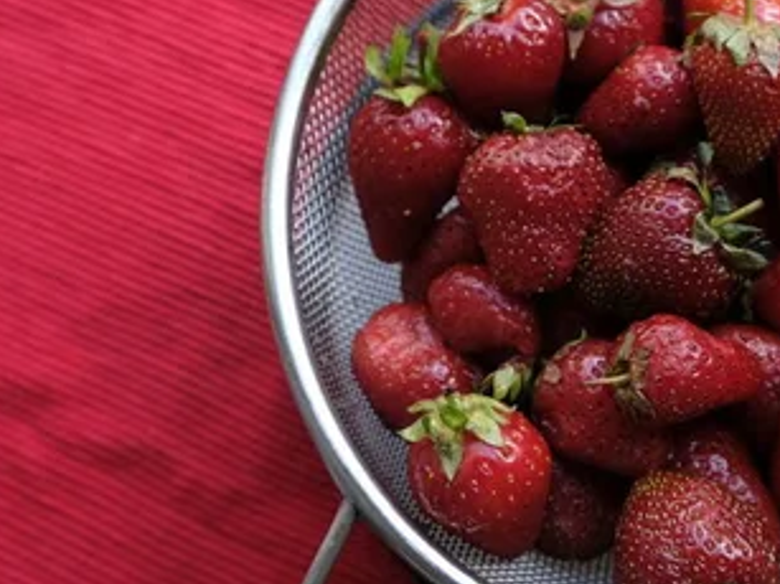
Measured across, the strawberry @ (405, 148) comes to 25 mm.
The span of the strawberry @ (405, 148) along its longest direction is 47 mm.
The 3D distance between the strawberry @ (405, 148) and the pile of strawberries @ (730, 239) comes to 70 mm.
